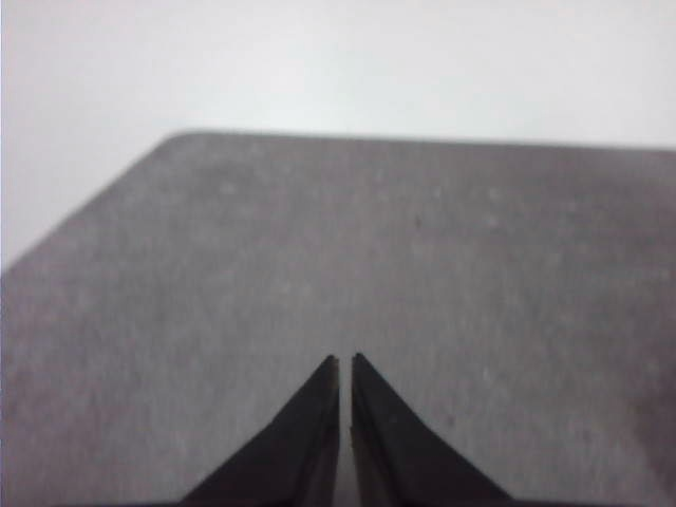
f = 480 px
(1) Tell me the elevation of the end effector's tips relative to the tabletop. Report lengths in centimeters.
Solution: The tips are 13.1 centimeters up.
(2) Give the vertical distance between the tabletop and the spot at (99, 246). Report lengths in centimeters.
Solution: Its height is 0.0 centimeters.
